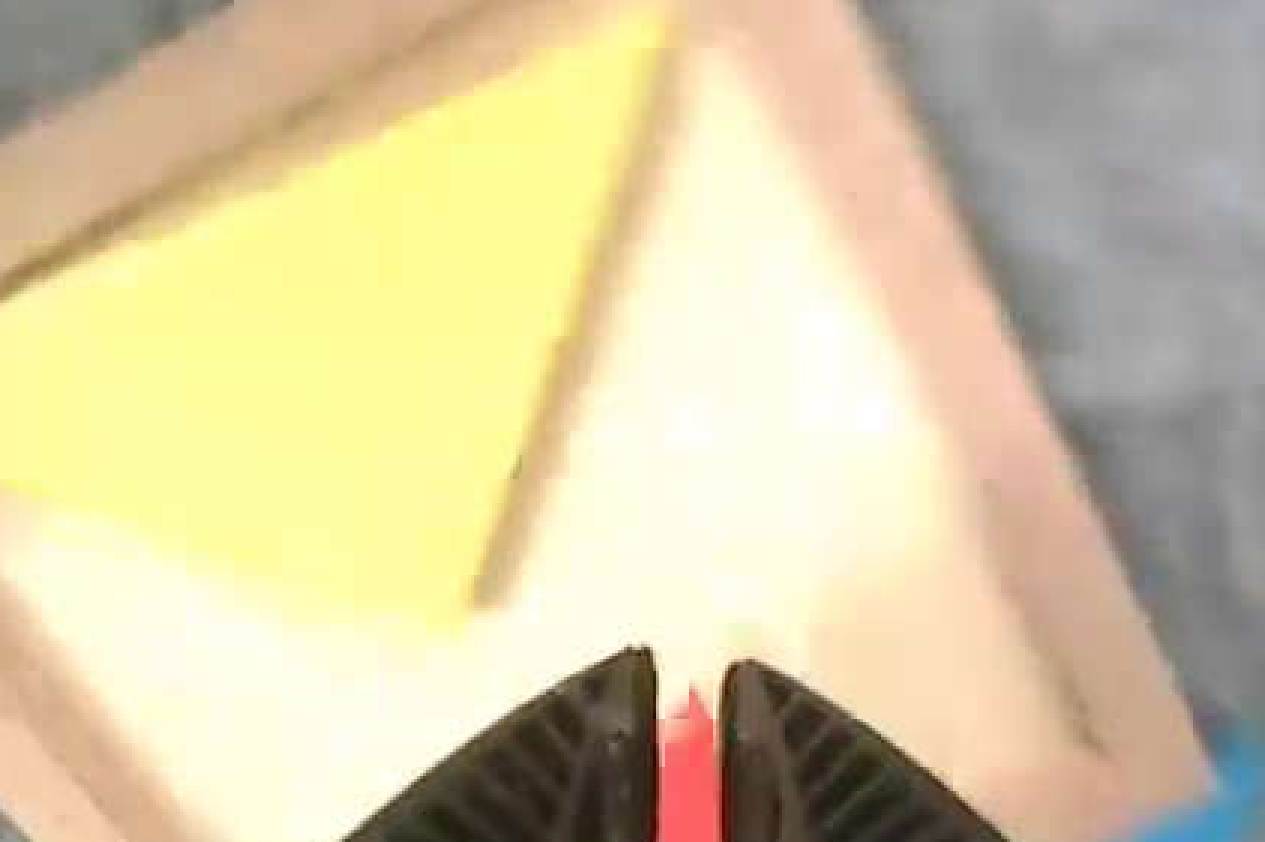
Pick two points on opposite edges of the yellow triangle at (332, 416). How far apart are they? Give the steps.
True size ≈ 4.9 cm
Opposite edges: (219, 182), (434, 624)
Size in the image = √((434 − 219)² + (624 − 182)²) = 492 px
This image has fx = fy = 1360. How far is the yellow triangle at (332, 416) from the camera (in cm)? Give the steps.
Distance = focal length × true size ÷ size in the image = 1360 × 4.9 ÷ 492 = 13.5 cm
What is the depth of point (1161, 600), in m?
0.160
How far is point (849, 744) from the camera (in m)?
0.115
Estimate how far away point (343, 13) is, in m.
0.126
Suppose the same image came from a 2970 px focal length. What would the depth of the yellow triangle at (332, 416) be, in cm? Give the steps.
Distance = focal length × true size ÷ size in the image = 2970 × 4.9 ÷ 492 = 29.6 cm
